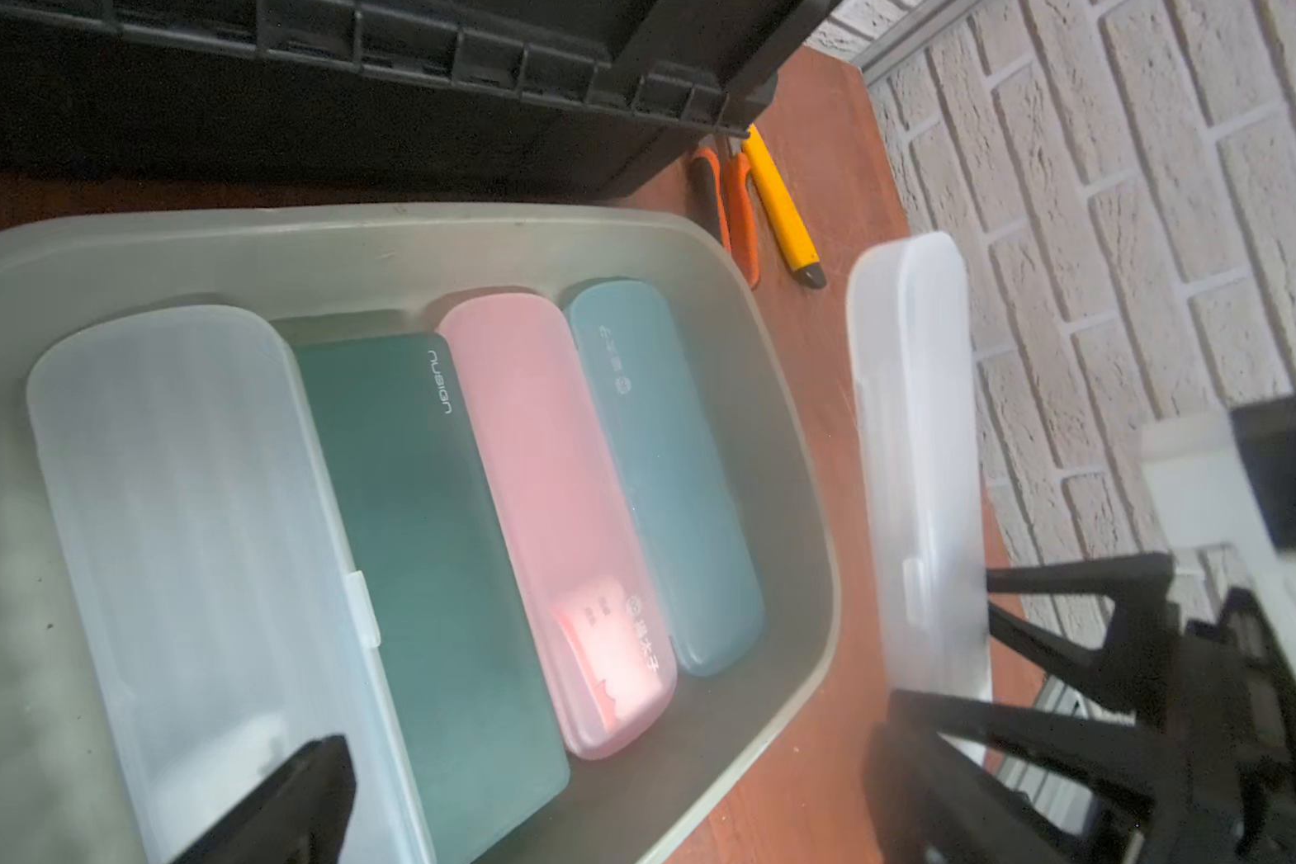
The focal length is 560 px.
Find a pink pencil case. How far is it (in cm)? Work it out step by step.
Location: (595, 618)
Opposite edges: (496, 295), (631, 739)
Span in the image = sqrt((631 - 496)**2 + (739 - 295)**2) = 464 px
Physical span ~ 22.1 cm
Distance = focal length * physical span / span in the image = 560 * 22.1 / 464 = 26.7 cm
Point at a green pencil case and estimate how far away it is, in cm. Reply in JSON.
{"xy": [474, 707], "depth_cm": 22.6}
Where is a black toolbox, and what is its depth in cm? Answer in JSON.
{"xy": [424, 61], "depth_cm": 18.4}
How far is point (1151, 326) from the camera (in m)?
0.558
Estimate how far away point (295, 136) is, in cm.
20.3
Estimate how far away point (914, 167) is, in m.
0.686
